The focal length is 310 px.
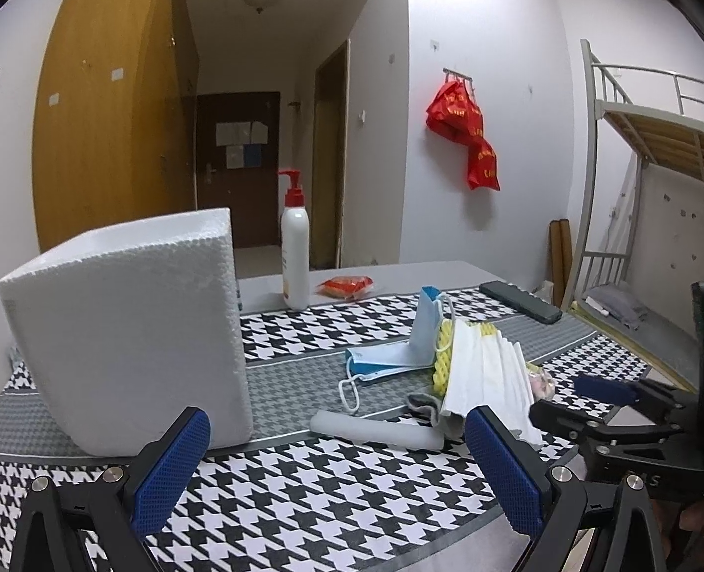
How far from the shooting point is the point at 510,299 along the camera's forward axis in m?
0.501

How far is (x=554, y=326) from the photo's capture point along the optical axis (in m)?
0.435

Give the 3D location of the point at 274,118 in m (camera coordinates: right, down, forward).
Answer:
(-0.938, -2.138, 3.374)

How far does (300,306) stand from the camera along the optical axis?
0.440 metres

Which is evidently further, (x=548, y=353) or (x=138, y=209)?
(x=138, y=209)

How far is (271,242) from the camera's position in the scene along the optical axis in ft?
12.936

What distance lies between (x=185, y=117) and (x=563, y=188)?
11.095 feet

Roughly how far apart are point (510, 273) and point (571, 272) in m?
0.706

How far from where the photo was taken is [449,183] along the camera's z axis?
1525mm

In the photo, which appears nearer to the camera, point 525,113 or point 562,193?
point 525,113

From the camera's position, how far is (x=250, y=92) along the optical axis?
3136 mm

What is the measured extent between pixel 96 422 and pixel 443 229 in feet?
5.462

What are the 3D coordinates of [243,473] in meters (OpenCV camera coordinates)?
(-0.079, 0.135, 0.183)

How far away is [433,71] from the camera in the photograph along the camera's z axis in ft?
4.157

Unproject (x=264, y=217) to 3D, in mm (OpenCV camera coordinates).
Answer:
(-1111, -904, 3791)

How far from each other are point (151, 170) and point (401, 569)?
6.216ft

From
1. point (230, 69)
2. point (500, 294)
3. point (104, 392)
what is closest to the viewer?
point (104, 392)

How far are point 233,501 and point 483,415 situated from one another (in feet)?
0.567

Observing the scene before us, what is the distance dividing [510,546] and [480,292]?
0.479 meters

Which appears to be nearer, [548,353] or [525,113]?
[548,353]

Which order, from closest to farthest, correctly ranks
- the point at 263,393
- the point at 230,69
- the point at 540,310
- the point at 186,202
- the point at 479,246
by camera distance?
the point at 263,393, the point at 540,310, the point at 479,246, the point at 186,202, the point at 230,69

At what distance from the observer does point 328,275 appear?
1.951ft

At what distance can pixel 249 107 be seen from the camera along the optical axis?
3210 millimetres
